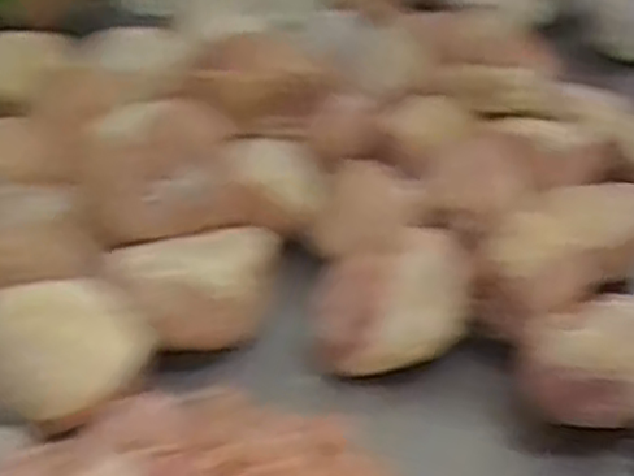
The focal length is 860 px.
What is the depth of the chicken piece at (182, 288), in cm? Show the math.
Edges: (107, 274), (281, 242)
True size ≈ 16.2 cm
Apparent size = √((281 - 107)² + (274 - 242)²) = 177 px
Depth = focal length · true size / apparent size = 860 · 16.2 / 177 = 78.7 cm
